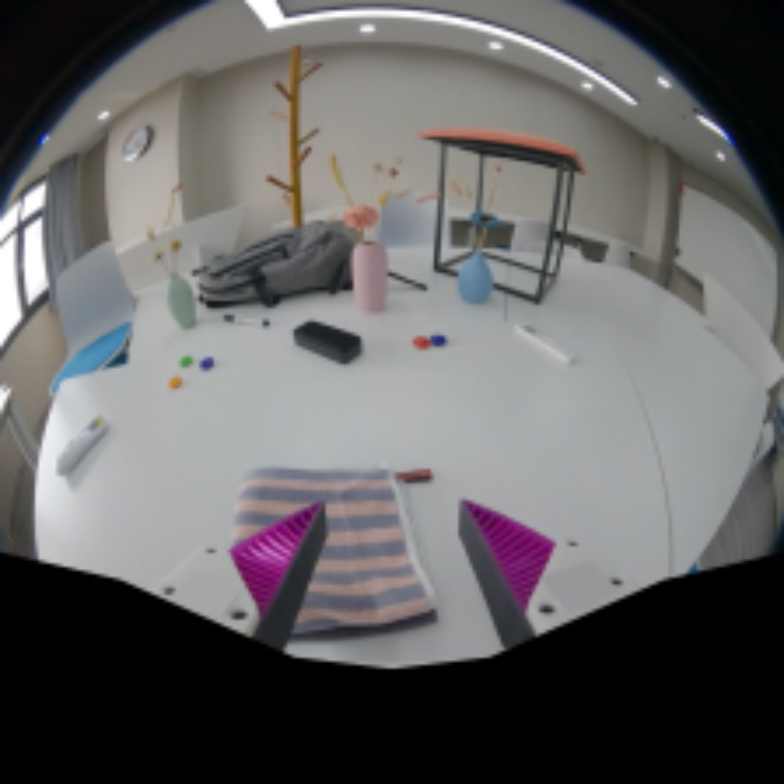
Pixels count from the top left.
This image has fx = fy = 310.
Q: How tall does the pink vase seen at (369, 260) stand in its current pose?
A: 146 millimetres
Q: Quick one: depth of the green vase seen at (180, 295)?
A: 582 millimetres
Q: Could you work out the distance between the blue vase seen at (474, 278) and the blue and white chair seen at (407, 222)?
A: 1035 millimetres
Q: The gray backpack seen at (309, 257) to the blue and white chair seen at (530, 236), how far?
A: 2081 millimetres
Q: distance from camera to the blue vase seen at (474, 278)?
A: 682 millimetres
